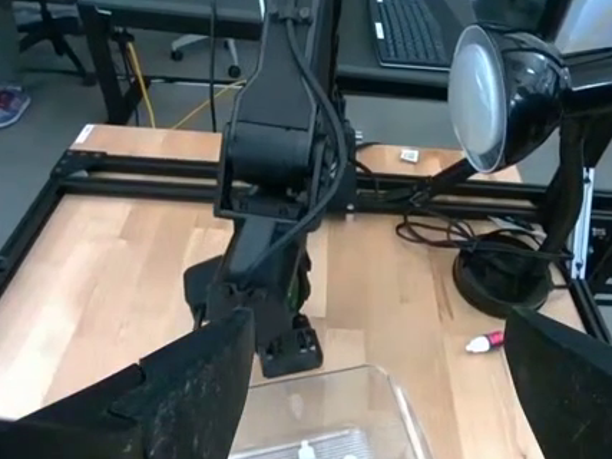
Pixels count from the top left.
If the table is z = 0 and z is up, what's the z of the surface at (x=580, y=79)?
30.0 centimetres
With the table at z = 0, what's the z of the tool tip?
38.7 centimetres
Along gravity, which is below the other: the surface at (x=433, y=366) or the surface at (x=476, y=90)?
the surface at (x=433, y=366)
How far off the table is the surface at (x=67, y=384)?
0.0 centimetres
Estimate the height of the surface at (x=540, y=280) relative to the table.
3.0 centimetres
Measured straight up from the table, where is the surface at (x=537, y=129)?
26.8 centimetres
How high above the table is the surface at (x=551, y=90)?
29.7 centimetres
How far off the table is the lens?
47.9 centimetres
